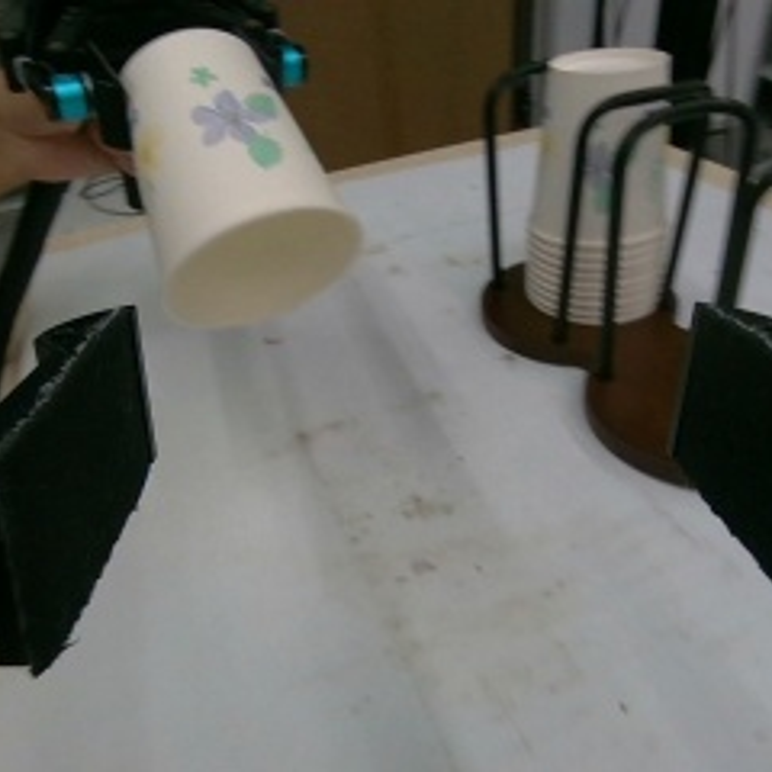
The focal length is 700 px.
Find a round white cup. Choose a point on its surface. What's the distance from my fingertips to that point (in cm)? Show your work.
Where the fingertips would meet: pixel (411, 426), depth ≈ 11.2 cm
Round white cup: pixel (255, 233), depth ≈ 20.4 cm
Ahead = object depth - fingertip depth = 20.4 - 11.2 = 9.2 cm
Right of the fingertips ≈ -3.8 cm
Down from the fingertips ≈ -5.1 cm
Straight-line distance = √(ahead² + right² + down²) = √(9.2² + (-3.8)² + (-5.1)²) = 11.2 cm
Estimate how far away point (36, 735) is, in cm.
23.0
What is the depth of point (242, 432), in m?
0.346
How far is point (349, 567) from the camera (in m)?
0.272
